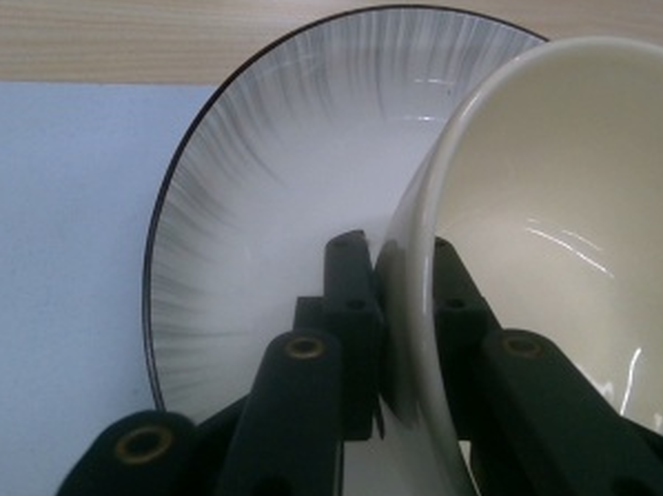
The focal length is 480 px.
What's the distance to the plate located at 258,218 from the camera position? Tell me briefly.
The plate located at 258,218 appears at a camera distance of 13.5cm.
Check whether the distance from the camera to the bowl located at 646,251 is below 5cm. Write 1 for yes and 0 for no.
0
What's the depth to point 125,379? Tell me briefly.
In this image, the depth of point 125,379 is roughly 12.2cm.
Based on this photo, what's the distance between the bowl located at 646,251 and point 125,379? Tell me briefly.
A straight line from the bowl located at 646,251 to point 125,379 would be 13.8cm long.
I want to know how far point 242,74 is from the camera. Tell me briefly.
Relative to the camera, point 242,74 sits at a depth of 12.4cm.
